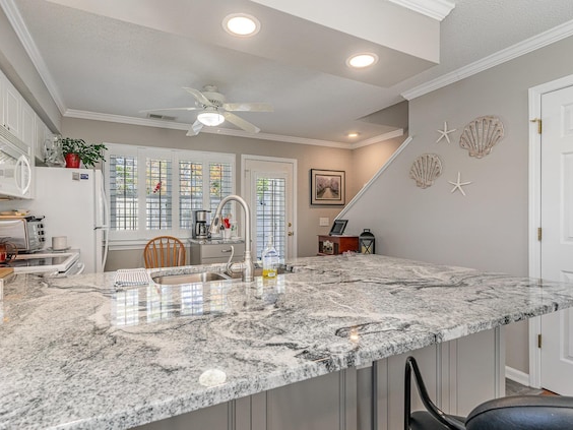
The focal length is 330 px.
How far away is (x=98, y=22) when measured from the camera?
2060mm

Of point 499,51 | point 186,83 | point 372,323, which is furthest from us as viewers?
point 186,83

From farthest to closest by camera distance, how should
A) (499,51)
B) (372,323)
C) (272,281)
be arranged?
1. (499,51)
2. (272,281)
3. (372,323)

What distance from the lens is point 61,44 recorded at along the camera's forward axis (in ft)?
7.51

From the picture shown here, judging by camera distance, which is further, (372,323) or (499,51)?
(499,51)

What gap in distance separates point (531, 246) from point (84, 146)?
4038mm

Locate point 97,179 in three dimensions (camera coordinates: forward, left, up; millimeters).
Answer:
(3093, 1840, 345)

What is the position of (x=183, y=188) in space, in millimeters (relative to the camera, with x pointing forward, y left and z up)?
(4406, 1415, 362)

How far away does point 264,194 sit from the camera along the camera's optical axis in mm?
4983

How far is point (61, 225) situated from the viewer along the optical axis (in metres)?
2.93

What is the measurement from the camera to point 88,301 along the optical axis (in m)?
1.08

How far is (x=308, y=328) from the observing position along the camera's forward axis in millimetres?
852

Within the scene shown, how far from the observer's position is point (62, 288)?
127cm

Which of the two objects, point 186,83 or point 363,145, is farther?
point 363,145

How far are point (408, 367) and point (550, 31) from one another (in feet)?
8.35

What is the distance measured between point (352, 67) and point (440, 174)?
59.8 inches

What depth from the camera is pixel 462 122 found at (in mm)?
2870

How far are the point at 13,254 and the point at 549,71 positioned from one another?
4046 mm

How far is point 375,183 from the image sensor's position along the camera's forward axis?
3802 millimetres

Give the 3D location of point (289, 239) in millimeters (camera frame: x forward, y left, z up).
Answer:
(5157, -35, -386)

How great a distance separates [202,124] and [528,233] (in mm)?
2792

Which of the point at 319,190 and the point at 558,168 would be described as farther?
the point at 319,190

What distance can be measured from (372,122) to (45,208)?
372 cm
